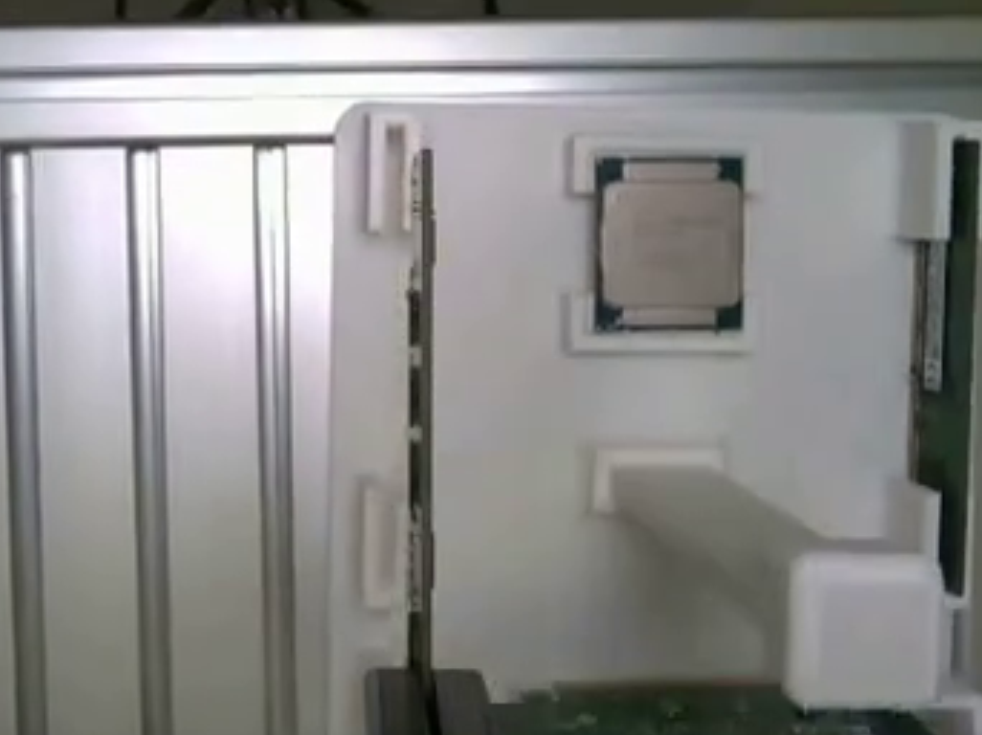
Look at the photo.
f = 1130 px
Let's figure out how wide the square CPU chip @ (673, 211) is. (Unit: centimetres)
4.5 centimetres.
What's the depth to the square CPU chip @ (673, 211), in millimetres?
333 millimetres.
